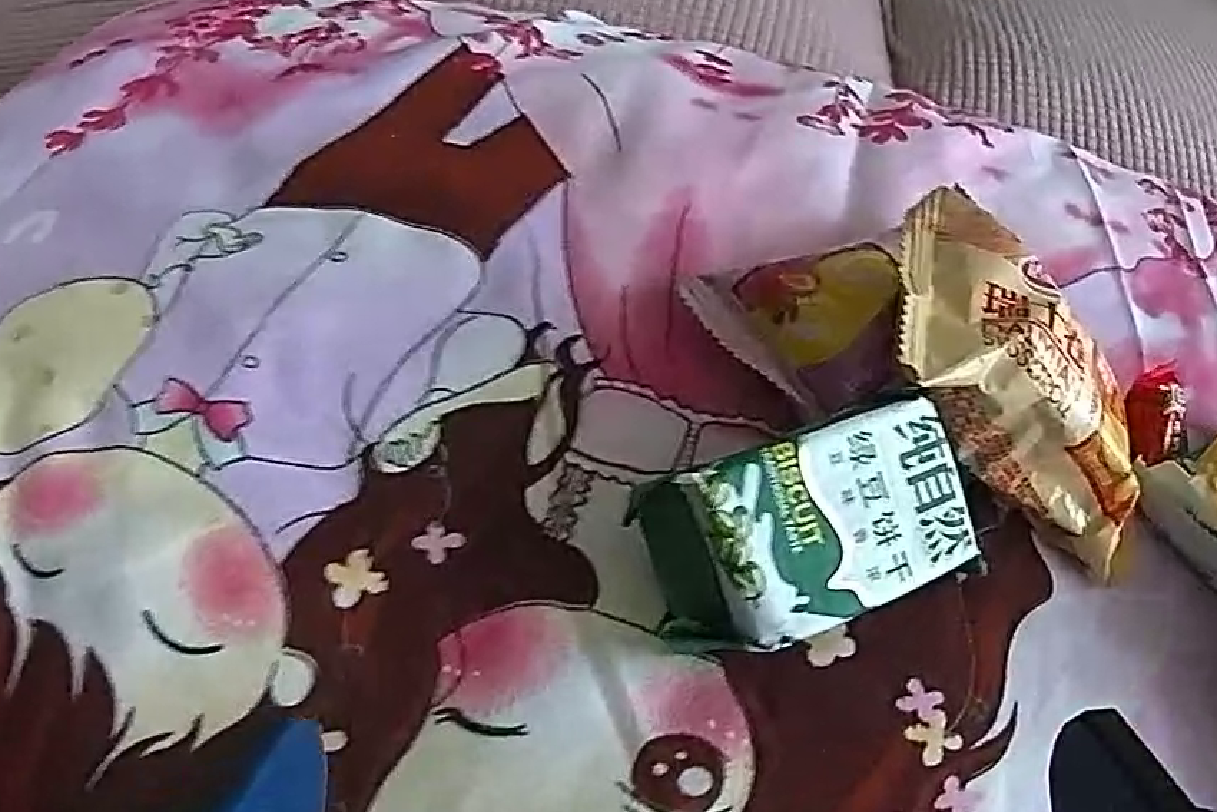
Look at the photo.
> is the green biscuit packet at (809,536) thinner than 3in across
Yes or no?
Yes
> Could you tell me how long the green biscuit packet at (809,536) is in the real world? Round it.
7cm
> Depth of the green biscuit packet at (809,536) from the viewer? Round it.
18cm
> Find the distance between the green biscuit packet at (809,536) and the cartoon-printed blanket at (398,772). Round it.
10cm
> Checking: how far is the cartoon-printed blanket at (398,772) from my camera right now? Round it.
16cm
